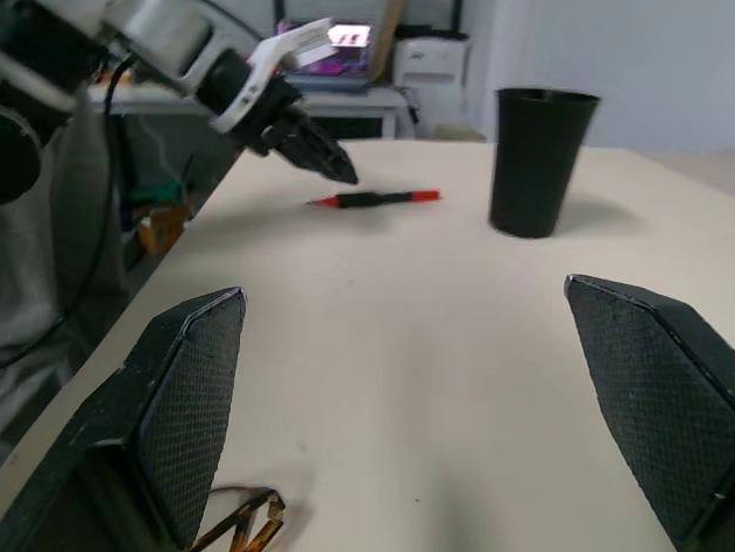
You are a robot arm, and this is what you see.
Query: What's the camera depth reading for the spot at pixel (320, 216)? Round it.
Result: 43 centimetres
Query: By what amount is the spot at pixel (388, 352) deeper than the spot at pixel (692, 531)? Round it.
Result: 19 centimetres
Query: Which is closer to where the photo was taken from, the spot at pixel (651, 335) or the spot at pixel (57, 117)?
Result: the spot at pixel (651, 335)
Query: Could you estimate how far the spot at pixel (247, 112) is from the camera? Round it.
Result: 35 centimetres
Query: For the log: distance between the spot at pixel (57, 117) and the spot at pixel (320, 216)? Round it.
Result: 21 centimetres
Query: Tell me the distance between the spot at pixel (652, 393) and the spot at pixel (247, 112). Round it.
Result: 34 centimetres
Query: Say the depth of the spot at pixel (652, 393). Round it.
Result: 7 centimetres
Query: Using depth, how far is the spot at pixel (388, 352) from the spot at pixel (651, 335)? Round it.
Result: 19 centimetres
